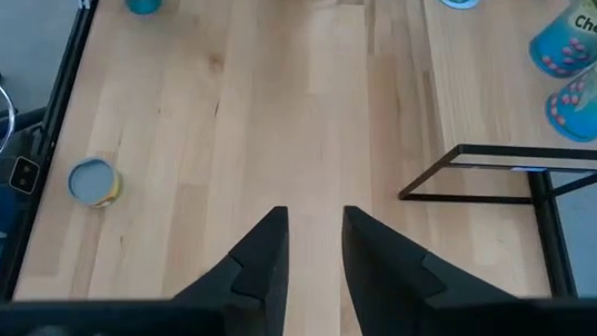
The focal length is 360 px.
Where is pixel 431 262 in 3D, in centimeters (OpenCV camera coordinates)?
(2.6, 1.8, 7.1)

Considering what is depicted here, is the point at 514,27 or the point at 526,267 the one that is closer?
the point at 514,27

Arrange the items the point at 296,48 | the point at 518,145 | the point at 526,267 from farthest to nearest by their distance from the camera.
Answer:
1. the point at 296,48
2. the point at 526,267
3. the point at 518,145

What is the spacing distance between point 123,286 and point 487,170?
547mm

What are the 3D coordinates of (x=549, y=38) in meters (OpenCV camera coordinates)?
(0.291, -0.151, 0.423)

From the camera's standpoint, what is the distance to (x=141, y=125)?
0.53m

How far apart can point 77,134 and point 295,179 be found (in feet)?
1.11

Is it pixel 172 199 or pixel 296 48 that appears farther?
pixel 296 48

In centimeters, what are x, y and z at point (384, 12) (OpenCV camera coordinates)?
(15.3, -28.0, 64.4)

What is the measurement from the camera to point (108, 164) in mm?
474

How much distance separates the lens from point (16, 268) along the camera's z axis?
1.480 feet

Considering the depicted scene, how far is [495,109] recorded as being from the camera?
1.382 ft

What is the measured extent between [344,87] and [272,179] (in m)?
0.20

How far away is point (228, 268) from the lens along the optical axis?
66 millimetres

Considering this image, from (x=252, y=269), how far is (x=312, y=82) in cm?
54.2

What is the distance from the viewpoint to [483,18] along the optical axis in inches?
18.36

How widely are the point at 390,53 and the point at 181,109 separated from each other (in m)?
0.36

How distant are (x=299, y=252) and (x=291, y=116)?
20.8 centimetres

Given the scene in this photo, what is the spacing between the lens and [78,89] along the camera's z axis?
1.788 ft

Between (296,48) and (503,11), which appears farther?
(296,48)

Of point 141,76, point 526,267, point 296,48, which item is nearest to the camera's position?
point 526,267

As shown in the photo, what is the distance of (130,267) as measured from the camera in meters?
0.47

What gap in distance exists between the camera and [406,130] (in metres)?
0.57
